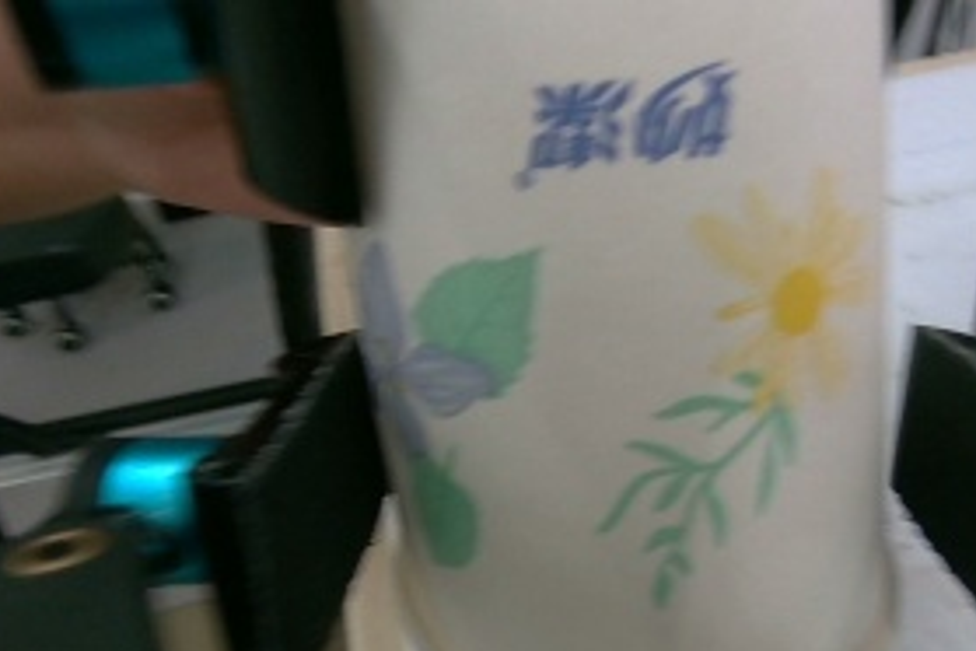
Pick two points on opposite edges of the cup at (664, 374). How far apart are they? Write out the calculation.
Actual size: about 5.8 cm
Edge pixels: (376, 381), (887, 370)
Apparent size = sqrt((887 - 376)^2 + (381 - 370)^2) = 511 px
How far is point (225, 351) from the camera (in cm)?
174.2
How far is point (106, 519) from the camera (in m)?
0.072
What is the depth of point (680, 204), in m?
0.069
